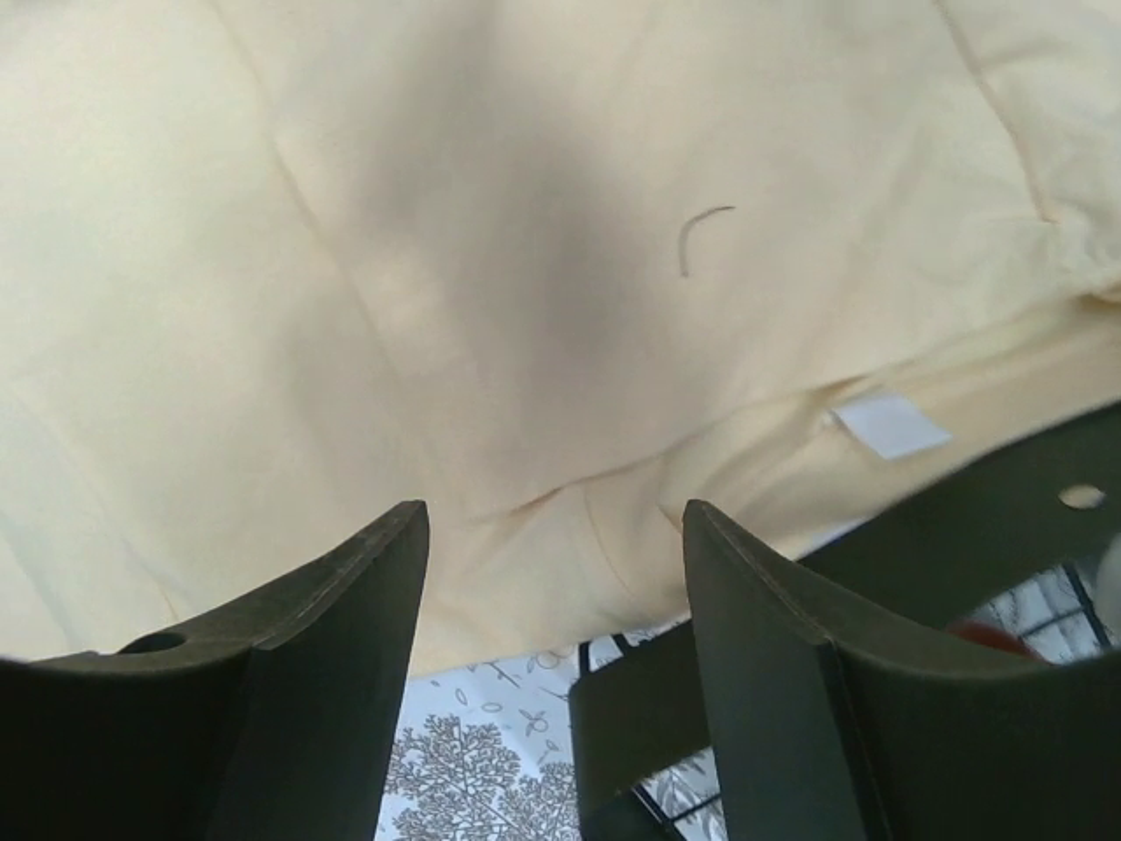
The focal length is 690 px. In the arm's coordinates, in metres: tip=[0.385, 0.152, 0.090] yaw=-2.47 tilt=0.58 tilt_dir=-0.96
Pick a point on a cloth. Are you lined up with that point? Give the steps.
Cloth: at (344, 258)
Spot straight below the gripper: (548, 421)
Gap right in the image ≈ -0.060 m
Gap up in the image ≈ 0.052 m
Image right, in the arm's axes = (cos(yaw), sin(yaw)) = (cos(-2.47), sin(-2.47)) = (-0.783, -0.622)
Image up, in the arm's axes = (-sin(yaw), cos(yaw)) = (0.622, -0.783)
Move = gap right · image right + gap up · image up = -0.060 · (-0.783, -0.622) + 0.052 · (0.622, -0.783) = (0.079, -0.003) m
Target = tip + move = (0.385, 0.152) + (0.079, -0.003) = (0.464, 0.149) m
Length of the move = √(0.079² + (-0.003)²) = 0.079 m
Lined up (within 0.02 m)? 0.079 ≥ 0.02, so no
